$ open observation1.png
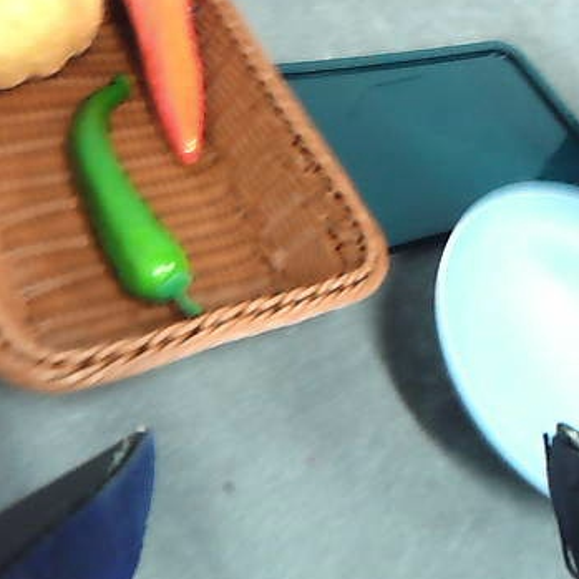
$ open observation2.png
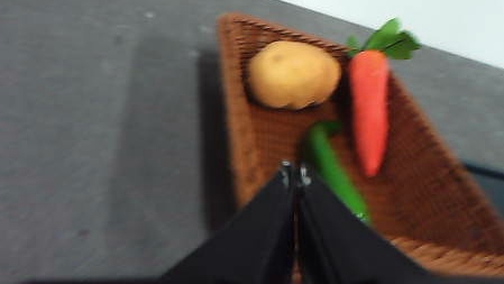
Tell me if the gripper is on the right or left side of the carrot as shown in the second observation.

Left.

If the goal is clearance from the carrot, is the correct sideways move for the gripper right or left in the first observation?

Right.

